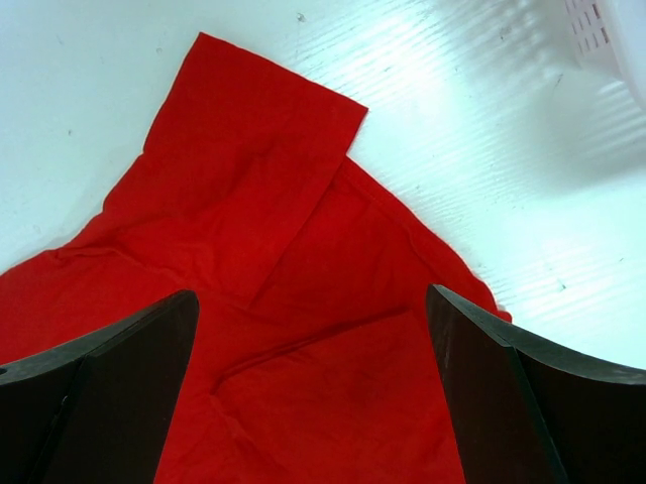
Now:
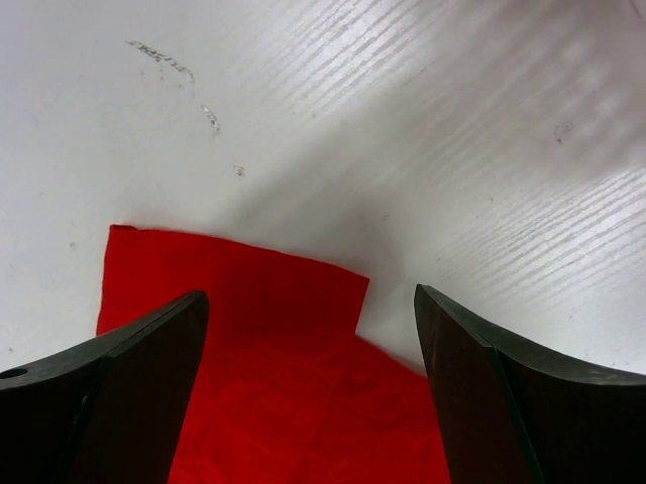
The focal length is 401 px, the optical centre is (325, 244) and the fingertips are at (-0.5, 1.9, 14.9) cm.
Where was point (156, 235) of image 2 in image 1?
[230, 48]
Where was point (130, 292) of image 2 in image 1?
[195, 89]
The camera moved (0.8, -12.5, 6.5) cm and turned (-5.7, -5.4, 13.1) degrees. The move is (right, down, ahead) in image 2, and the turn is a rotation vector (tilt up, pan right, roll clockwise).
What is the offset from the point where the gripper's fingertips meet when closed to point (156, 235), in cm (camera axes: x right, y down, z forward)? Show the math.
In image 1: (230, 48)
Lens distortion: small
Without the rotation = (230, 48) rotated by (5.7, 5.4, -13.1) degrees = (218, 25)
Parallax in y = 25 − 235 = -210 px
Pixels from centre = 25 − 244 = -219 px
Depth = (focal length × move down − pixels from centre × move ahead) ÷ parallax = (401 × (-12.5) − (-219) × 6.5) ÷ (-210) = (-5012.5 − (-1423.5)) ÷ (-210) = -3589 ÷ (-210) = 17.1 cm
Right of the camera = (x − centre x) × depth ÷ focal length = (156 − 325) × 17.1 ÷ 401 = -7.2 cm
Down from the camera = (y − centre y) × depth ÷ focal length = (235 − 244) × 17.1 ÷ 401 = -0.4 cm
Offset = (right, down, depth) − fingertips = (-7.2, -0.4, 17.1) − (-0.5, 1.9, 14.9) = (-6.7, -2.3, 2.2) cm
Would closing now pinch that exact spot? no
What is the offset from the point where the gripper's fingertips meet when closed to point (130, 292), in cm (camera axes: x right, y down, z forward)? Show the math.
In image 1: (195, 89)
Lens distortion: small
Without the rotation = (195, 89) rotated by (5.7, 5.4, -13.1) degrees = (195, 77)
Parallax in y = 77 − 292 = -215 px
Pixels from centre = 77 − 244 = -167 px
Depth = (focal length × move down − pixels from centre × move ahead) ÷ parallax = (401 × (-12.5) − (-167) × 6.5) ÷ (-215) = (-5012.5 − (-1085.5)) ÷ (-215) = -3927 ÷ (-215) = 18.3 cm
Right of the camera = (x − centre x) × depth ÷ focal length = (130 − 325) × 18.3 ÷ 401 = -8.9 cm
Down from the camera = (y − centre y) × depth ÷ focal length = (292 − 244) × 18.3 ÷ 401 = 2.2 cm
Offset = (right, down, depth) − fingertips = (-8.9, 2.2, 18.3) − (-0.5, 1.9, 14.9) = (-8.4, 0.3, 3.4) cm
Would closing now pinch that exact spot? no
